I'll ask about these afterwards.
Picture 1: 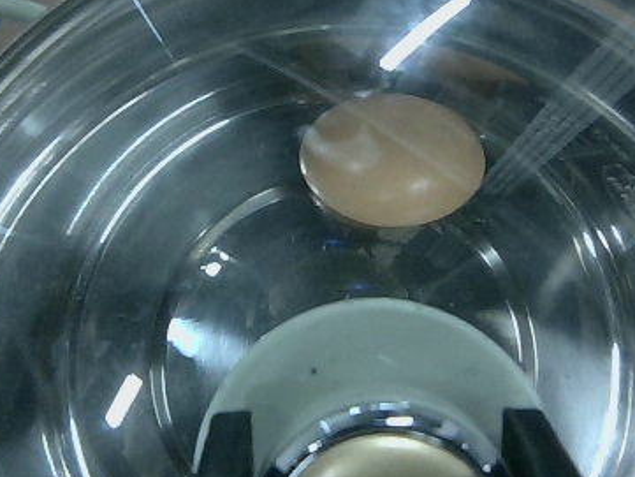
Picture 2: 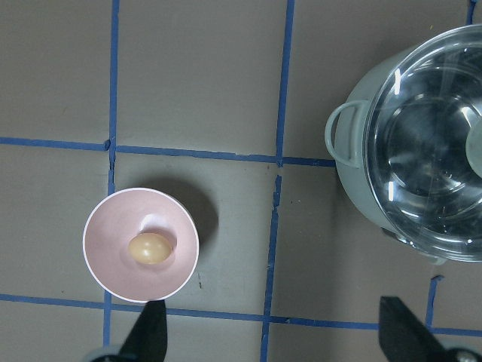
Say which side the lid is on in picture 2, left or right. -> right
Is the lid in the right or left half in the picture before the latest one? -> left
